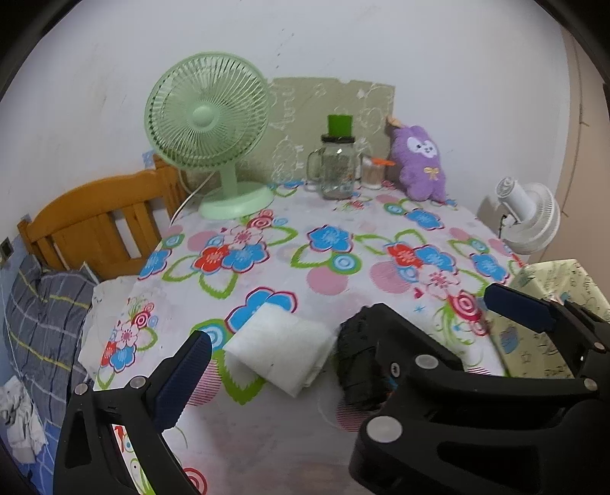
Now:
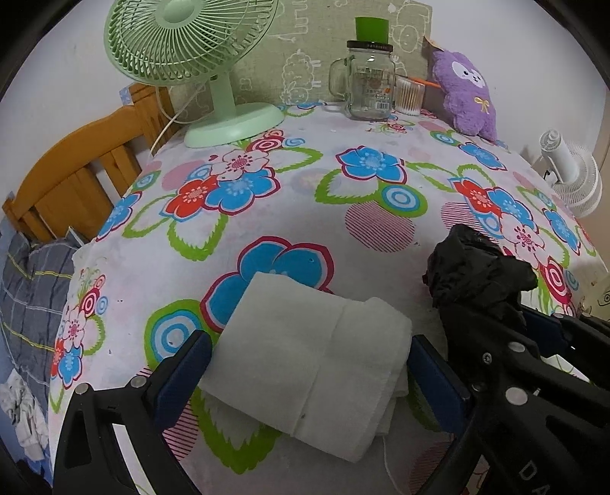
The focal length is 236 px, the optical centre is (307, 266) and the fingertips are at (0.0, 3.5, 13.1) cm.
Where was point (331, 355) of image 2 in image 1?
[289, 336]
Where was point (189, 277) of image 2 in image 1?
[216, 307]
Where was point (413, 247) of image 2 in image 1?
[345, 292]
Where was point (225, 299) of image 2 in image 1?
[239, 318]
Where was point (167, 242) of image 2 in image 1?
[200, 287]
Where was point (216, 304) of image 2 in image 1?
[233, 321]
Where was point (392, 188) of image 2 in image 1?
[340, 256]
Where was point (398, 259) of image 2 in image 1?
[335, 299]
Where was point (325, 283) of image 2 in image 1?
[293, 310]
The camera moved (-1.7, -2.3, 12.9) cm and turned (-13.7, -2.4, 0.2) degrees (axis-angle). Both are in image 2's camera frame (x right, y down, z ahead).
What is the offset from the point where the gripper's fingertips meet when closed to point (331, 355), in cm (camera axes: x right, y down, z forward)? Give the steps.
In image 1: (289, 336)
Lens distortion: small
Without the rotation = (289, 336) rotated by (13.7, 2.4, -0.2) degrees = (300, 278)
Shift in y = 278 - 355 = -77 px
Pixels from centre = 278 - 266 = 12 px
Depth = (focal length × move down - pixels from centre × move ahead) / shift = (236 × (-2.3) - 12 × 12.9) / (-77) = (-542.8 - 154.8) / (-77) = -697.6 / (-77) = 9.1 cm
Right of the camera ≈ 1.0 cm
Down from the camera ≈ 3.7 cm
From the fingertips = (right, down, depth) - fingertips = (1.0, 3.7, 9.1) - (0.0, 3.5, 13.1) = (1.0, 0.2, -4.0) cm
Is that point where the fingertips would close? maybe
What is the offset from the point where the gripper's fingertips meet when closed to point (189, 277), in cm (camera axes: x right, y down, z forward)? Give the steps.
In image 1: (216, 307)
Lens distortion: small
Without the rotation = (216, 307) rotated by (13.7, 2.4, -0.2) degrees = (228, 250)
Shift in x = 228 - 189 = 39 px
Pixels from centre = 228 - 307 = -79 px
Depth = (focal length × move right - pixels from centre × move ahead) / shift = (236 × (-1.7) - (-79) × 12.9) / 39 = (-401.2 - (-1019.1)) / 39 = 617.9 / 39 = 15.8 cm
Right of the camera ≈ -8.7 cm
Down from the camera ≈ 0.9 cm
From the fingertips = (right, down, depth) - fingertips = (-8.7, 0.9, 15.8) - (0.0, 3.5, 13.1) = (-8.7, -2.6, 2.7) cm
Is that point where the fingertips would close? no
